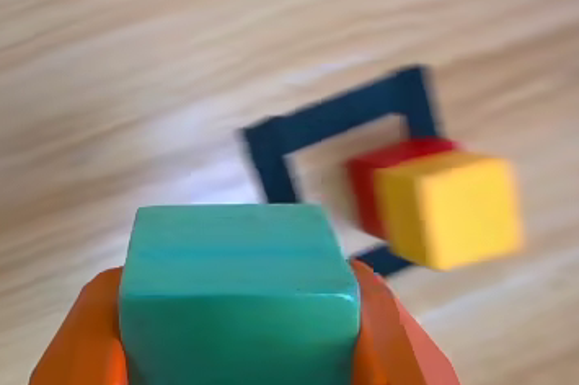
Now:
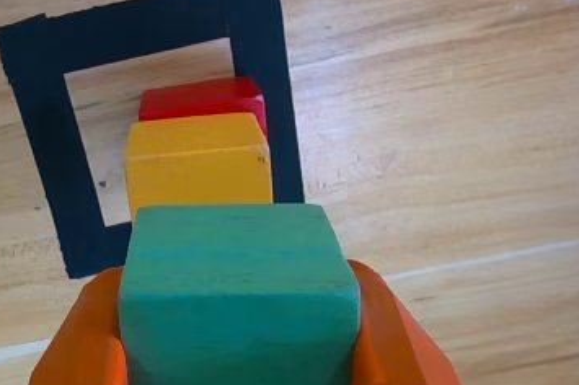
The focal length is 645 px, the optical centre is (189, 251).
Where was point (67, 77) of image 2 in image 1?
[289, 156]
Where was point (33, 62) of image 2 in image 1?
[266, 149]
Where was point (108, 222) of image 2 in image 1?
hidden
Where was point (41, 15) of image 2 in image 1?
[269, 115]
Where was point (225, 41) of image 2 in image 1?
[395, 117]
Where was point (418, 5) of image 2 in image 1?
[515, 73]
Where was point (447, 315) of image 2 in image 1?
[572, 295]
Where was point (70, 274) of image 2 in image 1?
hidden
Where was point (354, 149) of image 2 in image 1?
hidden
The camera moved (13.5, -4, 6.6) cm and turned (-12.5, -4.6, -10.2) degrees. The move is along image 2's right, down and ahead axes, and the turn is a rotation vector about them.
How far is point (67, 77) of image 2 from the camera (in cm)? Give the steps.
Match in image 1: (289, 156)
Lens distortion: small
Corrected for the turn = (289, 156) rotated by (12.5, 4.6, 10.2) degrees = (380, 29)
Shift in x = 380 - 67 = 313 px
Pixels from centre = 380 - 189 = 191 px
Depth = (focal length × move right - pixels from centre × move ahead) / shift = (645 × 13.5 - 191 × 6.6) / 313 = (8707.5 - 1260.6) / 313 = 7446.9 / 313 = 23.8 cm
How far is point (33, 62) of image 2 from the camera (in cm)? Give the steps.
Match in image 1: (266, 149)
Lens distortion: small
Corrected for the turn = (266, 149) rotated by (12.5, 4.6, 10.2) degrees = (357, 17)
Shift in x = 357 - 33 = 324 px
Pixels from centre = 357 - 189 = 168 px
Depth = (focal length × move right - pixels from centre × move ahead) / shift = (645 × 13.5 - 168 × 6.6) / 324 = (8707.5 - 1108.8) / 324 = 7598.7 / 324 = 23.5 cm
